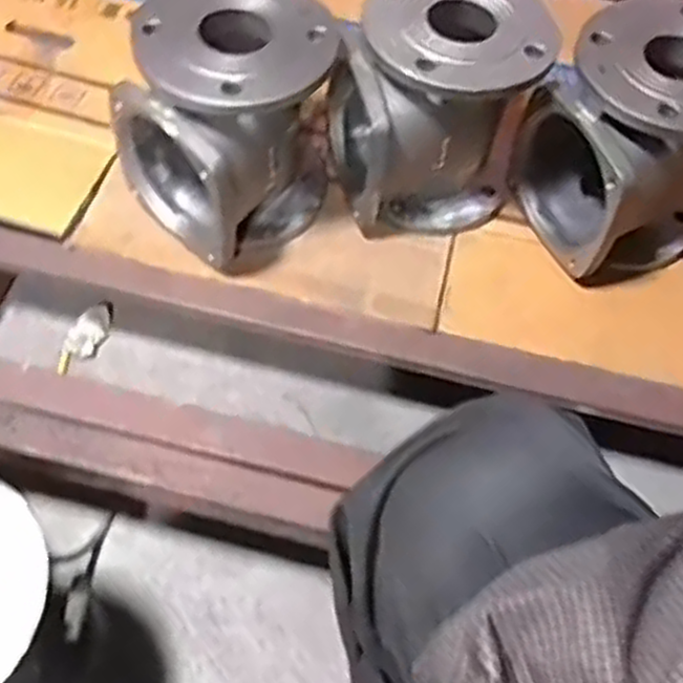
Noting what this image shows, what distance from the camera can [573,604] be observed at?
271mm

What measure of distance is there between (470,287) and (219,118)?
303 mm

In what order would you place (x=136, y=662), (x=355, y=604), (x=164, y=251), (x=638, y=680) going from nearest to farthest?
(x=638, y=680)
(x=355, y=604)
(x=136, y=662)
(x=164, y=251)

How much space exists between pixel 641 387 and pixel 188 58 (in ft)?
1.672

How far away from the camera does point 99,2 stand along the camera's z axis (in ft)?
3.301

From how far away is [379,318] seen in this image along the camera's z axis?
0.797m

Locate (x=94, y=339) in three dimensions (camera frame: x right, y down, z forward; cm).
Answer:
(-27.3, -0.2, 88.9)

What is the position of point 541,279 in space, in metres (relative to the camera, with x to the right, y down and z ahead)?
(0.205, -0.063, 0.841)

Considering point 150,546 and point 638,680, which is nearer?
point 638,680

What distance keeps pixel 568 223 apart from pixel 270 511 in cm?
43.3

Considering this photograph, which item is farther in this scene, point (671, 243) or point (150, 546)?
point (671, 243)

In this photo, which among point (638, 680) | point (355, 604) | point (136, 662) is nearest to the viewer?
point (638, 680)

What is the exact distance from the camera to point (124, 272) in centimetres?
80.2

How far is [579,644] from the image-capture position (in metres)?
0.265

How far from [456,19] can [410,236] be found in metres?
0.217

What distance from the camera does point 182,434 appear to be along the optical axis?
71.9cm

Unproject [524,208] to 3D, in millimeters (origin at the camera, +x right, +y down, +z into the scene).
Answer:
(197, -144, 887)

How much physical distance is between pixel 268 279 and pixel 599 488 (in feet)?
1.645

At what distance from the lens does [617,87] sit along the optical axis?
0.713 m

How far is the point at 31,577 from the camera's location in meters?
0.522

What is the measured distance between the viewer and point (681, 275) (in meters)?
0.870

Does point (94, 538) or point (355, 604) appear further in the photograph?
point (94, 538)

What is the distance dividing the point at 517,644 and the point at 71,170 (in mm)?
751
